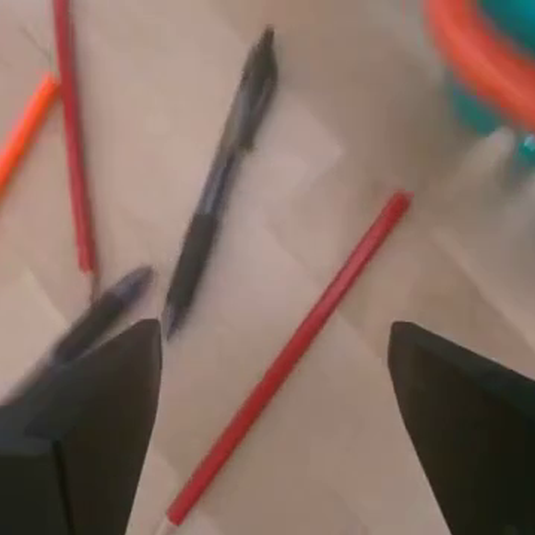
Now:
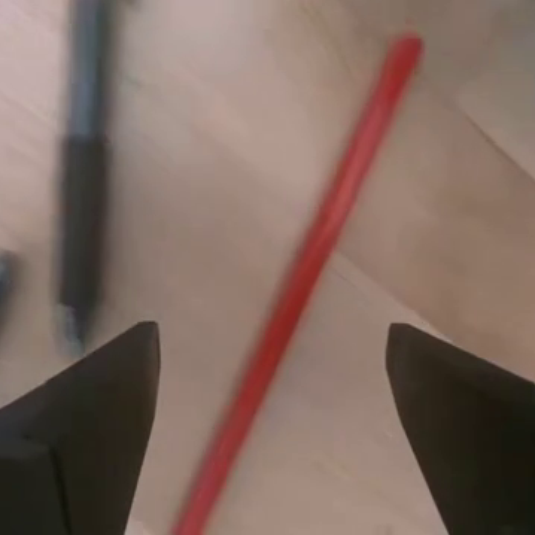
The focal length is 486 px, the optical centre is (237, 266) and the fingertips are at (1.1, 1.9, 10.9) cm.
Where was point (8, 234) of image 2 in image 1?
[152, 259]
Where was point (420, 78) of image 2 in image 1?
[408, 220]
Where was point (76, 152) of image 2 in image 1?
[200, 221]
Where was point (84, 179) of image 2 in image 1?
[200, 236]
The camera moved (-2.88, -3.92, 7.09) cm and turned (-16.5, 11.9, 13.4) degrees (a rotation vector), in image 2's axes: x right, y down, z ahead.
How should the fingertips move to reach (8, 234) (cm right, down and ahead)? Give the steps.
Match in image 1: (152, 259)
Lens distortion: small
Corrected for the turn = (152, 259) rotated by (16.5, -11.9, -13.4) degrees = (20, 146)
Disparity in y = 146 - 234 = -88 px
Pixels from centre = 146 - 266 = -120 px
Depth = (focal length × move down - pixels from centre × move ahead) / disparity = (486 × (-3.92) - (-120) × 7.09) / (-88) = (-1905.12 - (-850.8)) / (-88) = -1054.32 / (-88) = 12.0 cm
Right of the camera = (x - centre x) × depth / focal length = (8 - 237) × 12.0 / 486 = -5.7 cm
Down from the camera = (y - centre y) × depth / focal length = (234 - 266) × 12.0 / 486 = -0.8 cm
From the fingertips = (right, down, depth) - fingertips = (-5.7, -0.8, 12.0) - (1.1, 1.9, 10.9) = (-6.8, -2.7, 1.1) cm
Would the fingertips close on that exact spot? no
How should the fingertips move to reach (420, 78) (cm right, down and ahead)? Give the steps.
Match in image 1: (408, 220)
Lens distortion: small
Corrected for the turn = (408, 220) rotated by (16.5, -11.9, -13.4) degrees = (278, 48)
Disparity in x = 278 - 420 = -142 px
Pixels from centre = 278 - 237 = 41 px
Depth = (focal length × move right - pixels from centre × move ahead) / disparity = (486 × (-2.88) - 41 × 7.09) / (-142) = (-1399.68 - 290.69) / (-142) = -1690.37 / (-142) = 11.9 cm
Right of the camera = (x - centre x) × depth / focal length = (420 - 237) × 11.9 / 486 = 4.5 cm
Down from the camera = (y - centre y) × depth / focal length = (78 - 266) × 11.9 / 486 = -4.6 cm
From the fingertips = (right, down, depth) - fingertips = (4.5, -4.6, 11.9) - (1.1, 1.9, 10.9) = (3.4, -6.5, 1.0) cm
Would the fingertips close on that exact spot? no
